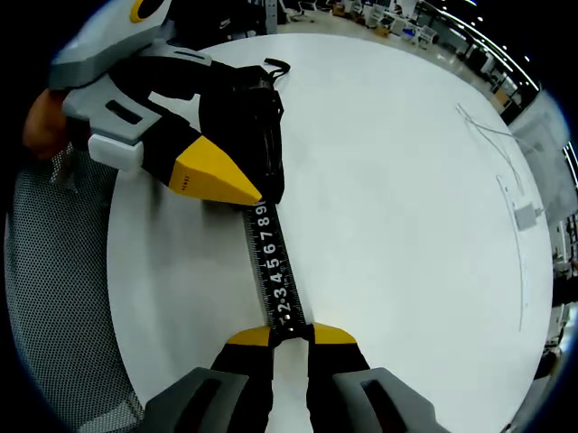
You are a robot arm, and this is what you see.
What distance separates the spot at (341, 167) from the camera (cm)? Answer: 15.7 centimeters
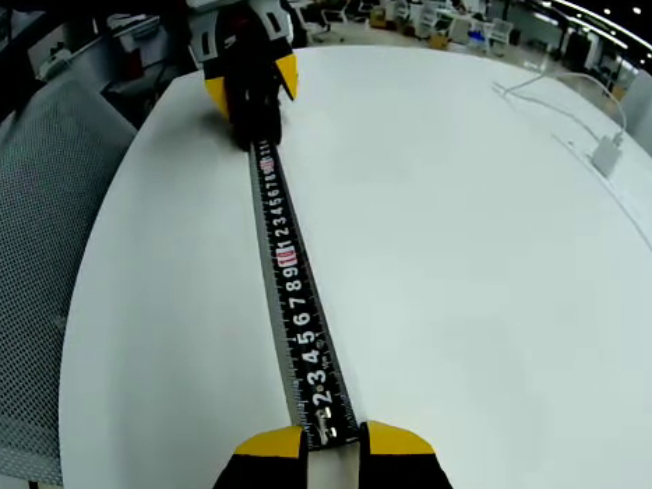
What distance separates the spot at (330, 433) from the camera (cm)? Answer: 10.5 centimeters
